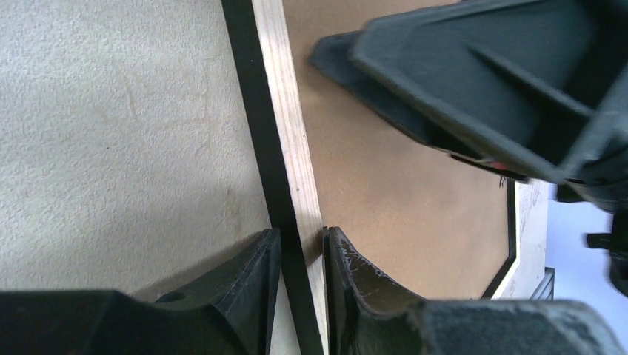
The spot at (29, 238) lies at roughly 9.2 cm from the camera.
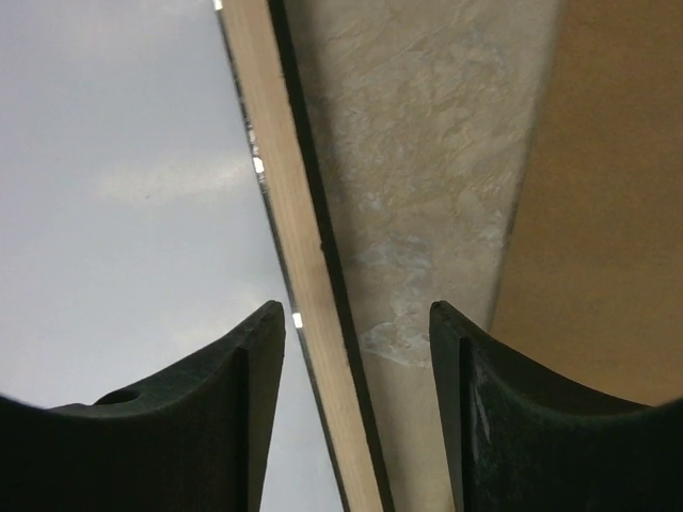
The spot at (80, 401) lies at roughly 23.3 cm from the camera.
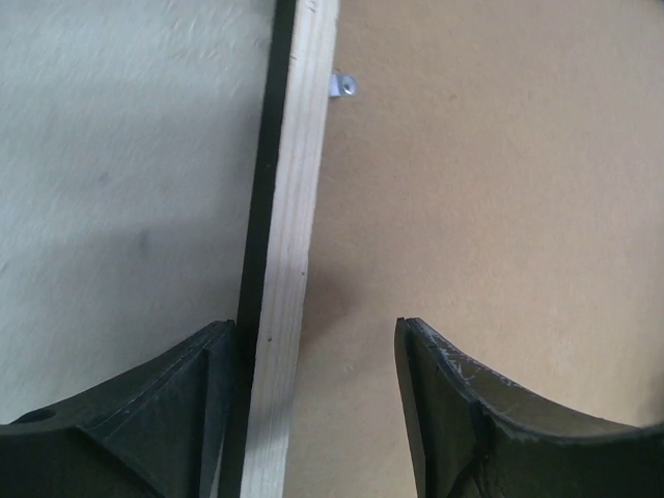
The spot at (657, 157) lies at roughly 29.2 cm from the camera.
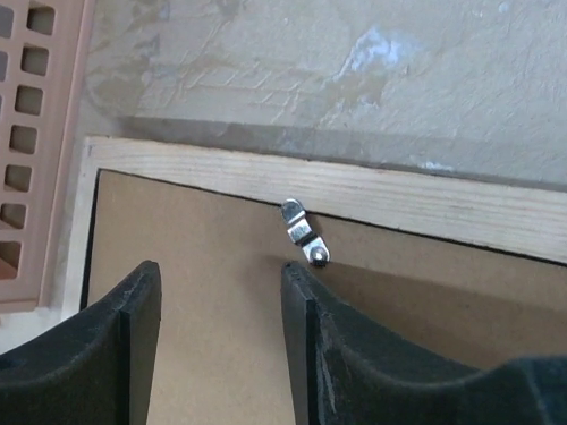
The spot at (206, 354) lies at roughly 17.9 cm from the camera.
